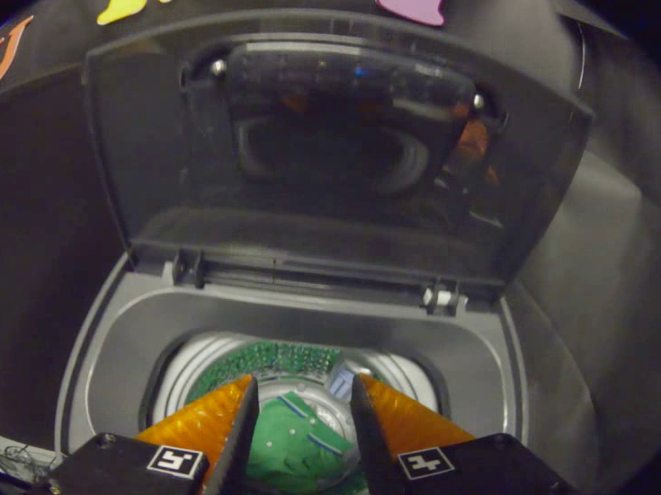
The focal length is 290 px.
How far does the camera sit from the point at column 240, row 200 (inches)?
8.1 inches

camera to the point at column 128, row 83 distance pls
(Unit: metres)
0.132 metres

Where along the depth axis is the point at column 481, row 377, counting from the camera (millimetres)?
198 millimetres

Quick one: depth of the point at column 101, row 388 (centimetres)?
15.0 centimetres

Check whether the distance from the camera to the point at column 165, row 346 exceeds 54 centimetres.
no

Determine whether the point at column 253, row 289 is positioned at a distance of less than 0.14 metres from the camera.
no

